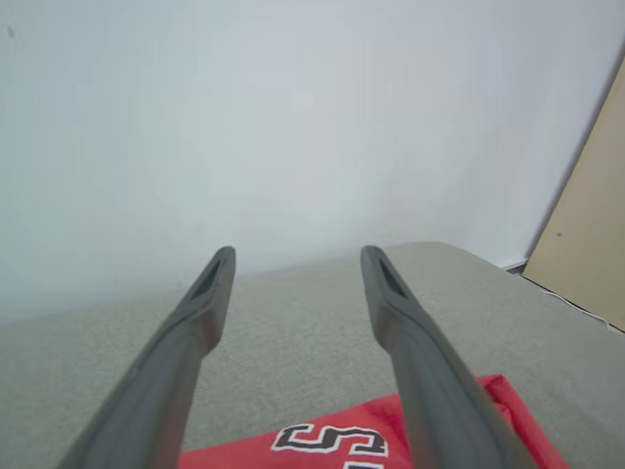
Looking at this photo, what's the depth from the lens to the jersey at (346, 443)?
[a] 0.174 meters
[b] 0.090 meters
[a] 0.174 meters
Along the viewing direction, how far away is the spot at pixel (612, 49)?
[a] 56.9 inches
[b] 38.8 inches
[b] 38.8 inches
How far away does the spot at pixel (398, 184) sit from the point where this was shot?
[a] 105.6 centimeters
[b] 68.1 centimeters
[b] 68.1 centimeters
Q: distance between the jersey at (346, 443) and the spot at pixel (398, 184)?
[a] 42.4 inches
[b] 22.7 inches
[b] 22.7 inches
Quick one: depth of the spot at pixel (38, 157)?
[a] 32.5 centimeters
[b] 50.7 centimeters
[a] 32.5 centimeters
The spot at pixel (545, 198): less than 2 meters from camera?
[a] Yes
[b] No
[a] Yes
